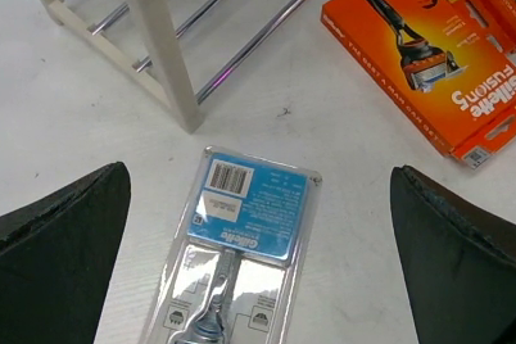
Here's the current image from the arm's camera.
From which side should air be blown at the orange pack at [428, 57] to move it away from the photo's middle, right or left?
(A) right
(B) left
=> B
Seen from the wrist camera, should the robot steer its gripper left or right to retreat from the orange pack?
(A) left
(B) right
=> A
